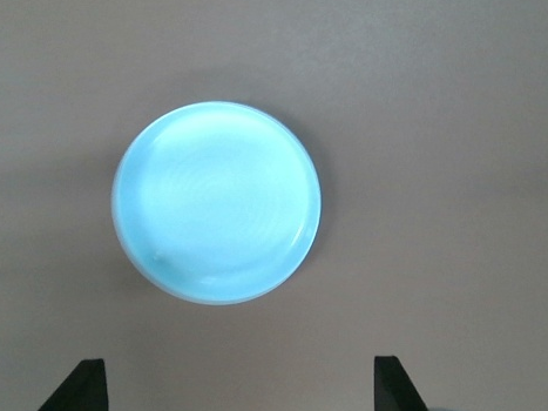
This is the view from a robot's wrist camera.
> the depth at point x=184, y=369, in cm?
47 centimetres
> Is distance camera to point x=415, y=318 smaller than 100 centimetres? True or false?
True
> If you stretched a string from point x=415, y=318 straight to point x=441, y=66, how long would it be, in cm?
24 centimetres
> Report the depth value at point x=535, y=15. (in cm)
39 centimetres
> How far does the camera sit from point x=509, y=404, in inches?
19 inches
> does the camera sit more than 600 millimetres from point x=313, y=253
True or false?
False
